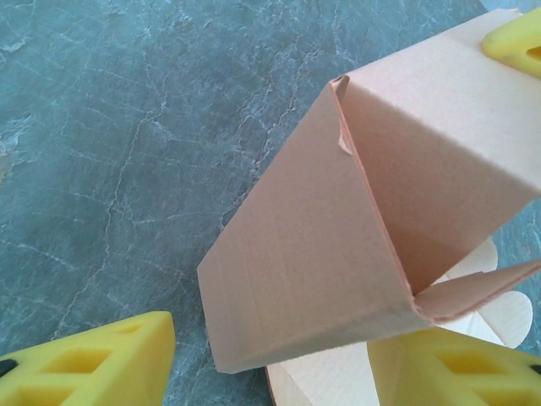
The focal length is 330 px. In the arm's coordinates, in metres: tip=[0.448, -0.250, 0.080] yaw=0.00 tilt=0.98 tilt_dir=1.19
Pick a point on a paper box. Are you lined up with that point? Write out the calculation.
Paper box: pixel (410, 160)
Where the gripper would land if lowered vertically: (270, 326)
Offset right in the image: about 0.009 m
Offset up in the image: about 0.030 m
Image right, in the arm's axes = (cos(yaw), sin(yaw)) = (cos(0.00), sin(0.00)) = (1.000, 0.000)
Image up, in the arm's axes = (-sin(yaw), cos(yaw)) = (0.000, 1.000)
Move = offset right * image right + offset up * image up = 0.009 * (1.000, 0.000) + 0.030 * (0.000, 1.000) = (0.009, 0.030) m
New position = tip + move = (0.448, -0.250) + (0.009, 0.030) = (0.457, -0.220) m
Distance to move = sqrt(0.009^2 + 0.030^2) = 0.031 m
Lined up (within 0.02 m)? 0.031 >= 0.02, so no
